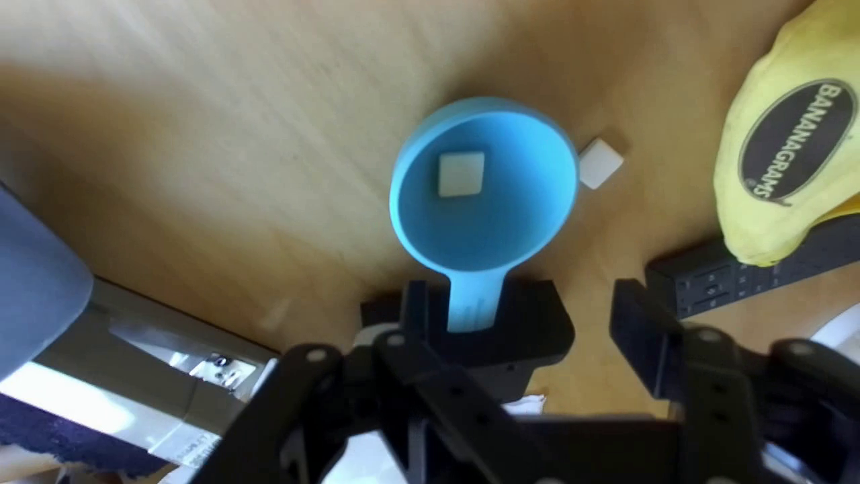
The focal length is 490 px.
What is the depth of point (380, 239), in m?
0.22
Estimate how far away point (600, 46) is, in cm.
18.2
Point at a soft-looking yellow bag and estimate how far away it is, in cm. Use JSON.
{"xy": [787, 173], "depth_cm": 19.7}
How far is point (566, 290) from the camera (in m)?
0.27
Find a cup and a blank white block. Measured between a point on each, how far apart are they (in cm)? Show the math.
Cup: at (470, 236), depth ≈ 20.4 cm
Blank white block: at (461, 165), depth ≈ 19.7 cm
Difference across the image ≈ 2.8 cm
Depth difference = 20.4 - 19.7 = 0.7 cm
Distance = √(difference across the image² + depth difference²) = √(2.8² + 0.7²) = 2.9 cm
